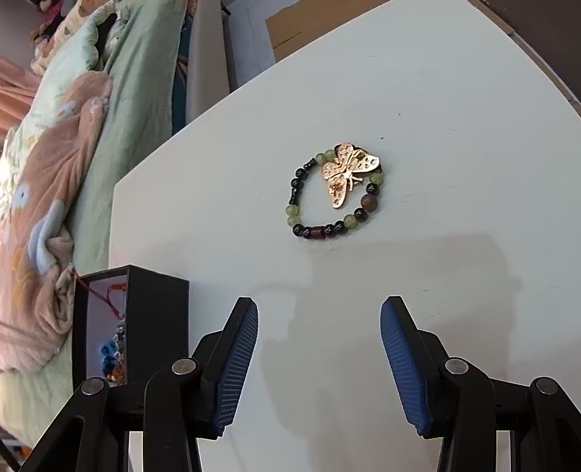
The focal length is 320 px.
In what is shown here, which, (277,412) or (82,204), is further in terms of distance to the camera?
(82,204)

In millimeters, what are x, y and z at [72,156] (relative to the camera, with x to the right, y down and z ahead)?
(-412, -142, 486)

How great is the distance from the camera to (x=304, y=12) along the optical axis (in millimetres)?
989

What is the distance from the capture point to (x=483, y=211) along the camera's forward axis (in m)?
0.14

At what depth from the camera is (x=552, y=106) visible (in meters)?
0.13

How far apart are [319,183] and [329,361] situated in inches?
4.43

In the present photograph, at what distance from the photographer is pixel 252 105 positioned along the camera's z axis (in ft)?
0.88

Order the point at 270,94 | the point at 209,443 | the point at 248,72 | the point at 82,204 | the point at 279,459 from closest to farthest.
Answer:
the point at 279,459 → the point at 209,443 → the point at 270,94 → the point at 82,204 → the point at 248,72

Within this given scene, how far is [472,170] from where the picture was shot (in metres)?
0.15

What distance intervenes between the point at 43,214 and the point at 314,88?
47.0 cm

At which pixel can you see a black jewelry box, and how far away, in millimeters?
[141,324], 200 millimeters

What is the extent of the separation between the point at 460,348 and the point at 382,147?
0.13 meters

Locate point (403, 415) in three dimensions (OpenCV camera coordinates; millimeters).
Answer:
(57, 94, 140)

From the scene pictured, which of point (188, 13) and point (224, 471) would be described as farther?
point (188, 13)

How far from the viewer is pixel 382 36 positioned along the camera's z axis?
21.1cm

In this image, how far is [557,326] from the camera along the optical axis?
10.8 cm

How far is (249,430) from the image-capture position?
0.18 meters

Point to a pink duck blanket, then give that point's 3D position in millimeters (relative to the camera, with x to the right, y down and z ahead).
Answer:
(48,200), at (-416, -55, 428)

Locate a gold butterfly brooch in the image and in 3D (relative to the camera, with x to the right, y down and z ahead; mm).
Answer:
(347, 174), at (35, -38, 192)

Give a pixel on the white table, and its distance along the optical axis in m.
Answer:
(468, 127), 0.160 m

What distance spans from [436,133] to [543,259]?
3.81 inches
